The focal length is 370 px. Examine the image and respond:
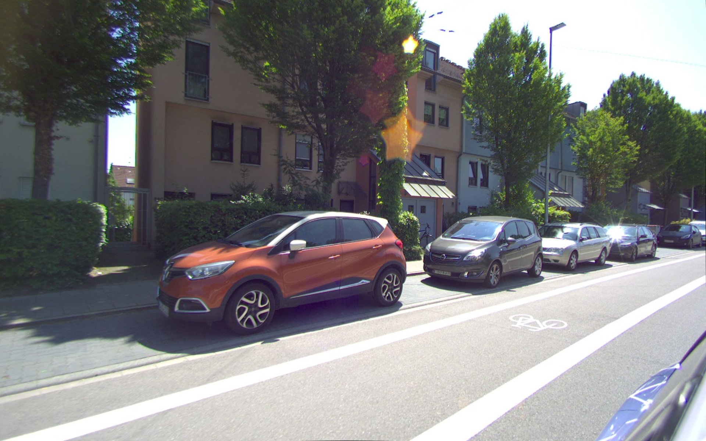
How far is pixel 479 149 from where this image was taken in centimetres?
2216

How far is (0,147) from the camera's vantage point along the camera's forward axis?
10511 millimetres

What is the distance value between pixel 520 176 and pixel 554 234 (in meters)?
5.69

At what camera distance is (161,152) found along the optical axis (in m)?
12.8

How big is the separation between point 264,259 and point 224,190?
10196 millimetres

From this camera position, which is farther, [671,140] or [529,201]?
[671,140]

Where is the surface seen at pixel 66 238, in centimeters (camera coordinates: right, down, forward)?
(-493, 37, 638)

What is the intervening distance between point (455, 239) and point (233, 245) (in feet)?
18.7

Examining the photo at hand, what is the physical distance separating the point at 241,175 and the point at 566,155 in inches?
977

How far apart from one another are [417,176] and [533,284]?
7.72 m

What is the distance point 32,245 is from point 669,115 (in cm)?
3600

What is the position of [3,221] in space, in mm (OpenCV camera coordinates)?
(-5469, 82, 5796)

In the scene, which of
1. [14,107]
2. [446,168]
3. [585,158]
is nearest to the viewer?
[14,107]

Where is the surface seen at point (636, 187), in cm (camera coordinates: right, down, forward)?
(2544, -242, 3220)

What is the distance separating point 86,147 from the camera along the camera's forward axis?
11568mm

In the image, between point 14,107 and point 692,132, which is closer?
point 14,107

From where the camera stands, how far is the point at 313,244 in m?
5.23

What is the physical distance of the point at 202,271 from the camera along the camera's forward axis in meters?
4.58

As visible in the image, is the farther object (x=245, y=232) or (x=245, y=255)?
(x=245, y=232)

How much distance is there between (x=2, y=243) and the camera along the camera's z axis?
229 inches

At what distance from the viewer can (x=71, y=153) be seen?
11400 millimetres

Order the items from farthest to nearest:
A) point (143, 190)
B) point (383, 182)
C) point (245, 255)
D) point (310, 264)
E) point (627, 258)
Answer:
point (627, 258) > point (143, 190) > point (383, 182) > point (310, 264) > point (245, 255)

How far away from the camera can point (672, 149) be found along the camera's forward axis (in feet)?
88.8
